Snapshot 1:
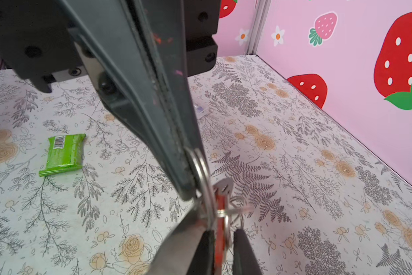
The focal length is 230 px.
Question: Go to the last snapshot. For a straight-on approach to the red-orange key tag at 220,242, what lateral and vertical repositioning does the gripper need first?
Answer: left: 0 mm, then up: 8 mm

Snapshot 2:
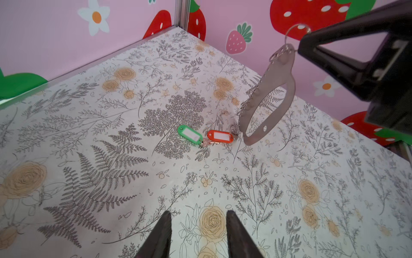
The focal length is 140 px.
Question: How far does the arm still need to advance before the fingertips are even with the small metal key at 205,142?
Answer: 162 mm

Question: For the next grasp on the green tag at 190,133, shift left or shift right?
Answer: left

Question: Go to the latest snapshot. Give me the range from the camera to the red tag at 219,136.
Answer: 259 mm

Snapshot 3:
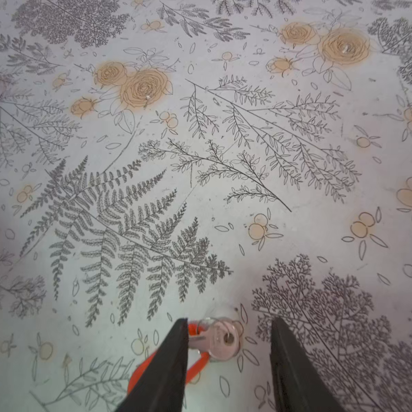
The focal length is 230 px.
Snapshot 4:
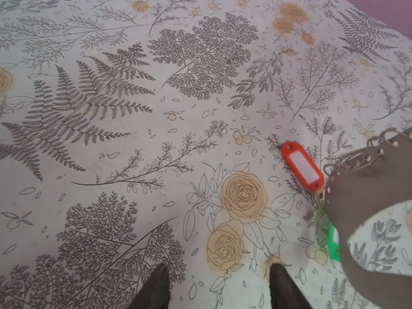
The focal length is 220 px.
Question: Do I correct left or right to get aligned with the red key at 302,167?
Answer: right

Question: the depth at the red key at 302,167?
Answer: 201 mm

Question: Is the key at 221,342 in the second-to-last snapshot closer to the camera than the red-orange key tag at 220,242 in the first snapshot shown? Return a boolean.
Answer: false

